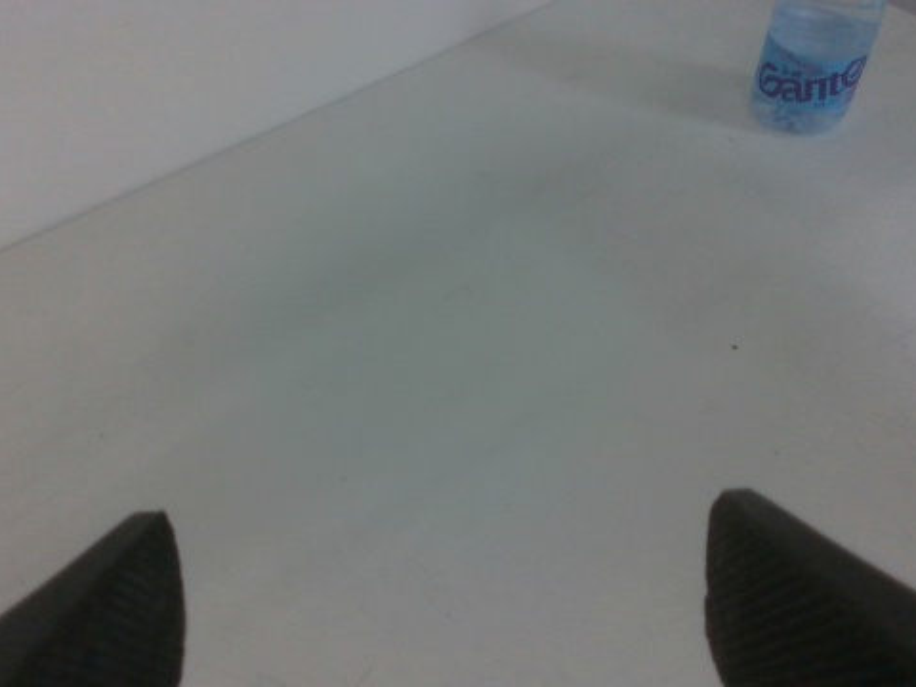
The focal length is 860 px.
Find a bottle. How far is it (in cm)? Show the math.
Pixel: (811, 60)
Edge pixels: (761, 48), (863, 74)
Span in the image = √((863 − 761)² + (74 − 48)²) = 105 px
True span ≈ 6.1 cm
Distance = focal length × true span / span in the image = 860 × 6.1 / 105 = 50.0 cm
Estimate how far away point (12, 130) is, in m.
0.498
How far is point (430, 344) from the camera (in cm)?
48.8
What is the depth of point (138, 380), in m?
0.486
